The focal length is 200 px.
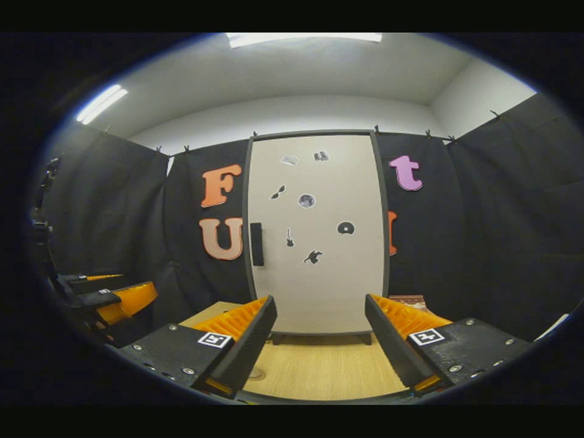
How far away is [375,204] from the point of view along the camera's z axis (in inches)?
18.85

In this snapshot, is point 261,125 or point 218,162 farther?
point 261,125

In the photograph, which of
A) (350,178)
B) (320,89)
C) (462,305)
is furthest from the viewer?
(320,89)

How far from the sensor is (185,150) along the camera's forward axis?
1299 mm

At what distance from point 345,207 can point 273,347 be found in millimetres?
654

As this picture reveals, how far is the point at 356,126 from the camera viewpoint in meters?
1.700

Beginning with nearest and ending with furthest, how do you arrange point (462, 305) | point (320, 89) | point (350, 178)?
point (350, 178)
point (462, 305)
point (320, 89)

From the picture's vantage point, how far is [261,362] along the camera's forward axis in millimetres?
511

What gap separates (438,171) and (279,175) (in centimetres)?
114.4

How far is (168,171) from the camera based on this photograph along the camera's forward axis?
1198 mm

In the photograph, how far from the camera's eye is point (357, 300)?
0.482 m

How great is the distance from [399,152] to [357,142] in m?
0.803

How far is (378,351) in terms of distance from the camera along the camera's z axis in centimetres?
48.9

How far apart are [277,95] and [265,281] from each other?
92.04 inches

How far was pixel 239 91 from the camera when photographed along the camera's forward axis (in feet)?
5.807

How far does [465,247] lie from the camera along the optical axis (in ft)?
2.908

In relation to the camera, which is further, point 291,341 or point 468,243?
point 468,243

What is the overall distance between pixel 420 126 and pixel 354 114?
2.615ft

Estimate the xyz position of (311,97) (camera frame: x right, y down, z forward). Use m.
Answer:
(0.166, -1.607, 1.831)

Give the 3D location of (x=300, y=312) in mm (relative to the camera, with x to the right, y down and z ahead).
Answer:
(17, 318, 519)

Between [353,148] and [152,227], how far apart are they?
3.944 feet

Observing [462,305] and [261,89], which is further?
[261,89]

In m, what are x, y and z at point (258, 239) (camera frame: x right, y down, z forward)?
(-0.093, 0.064, 0.517)
